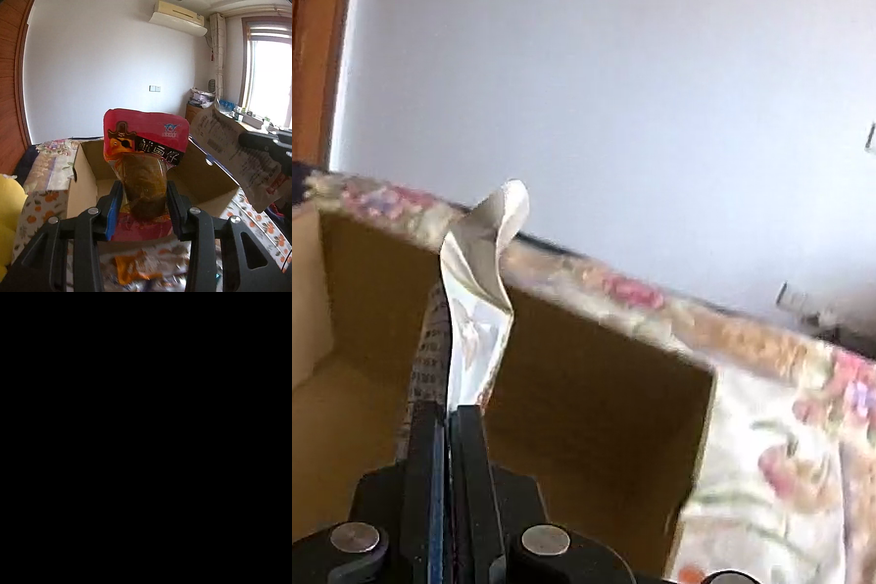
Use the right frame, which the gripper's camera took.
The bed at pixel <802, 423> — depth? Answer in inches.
Approximately 41.5 in

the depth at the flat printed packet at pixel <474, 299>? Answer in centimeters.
Approximately 13.8 cm

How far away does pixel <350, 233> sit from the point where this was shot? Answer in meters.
Approximately 0.414 m

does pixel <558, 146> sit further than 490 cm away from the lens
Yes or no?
No

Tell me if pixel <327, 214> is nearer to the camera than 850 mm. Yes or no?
Yes

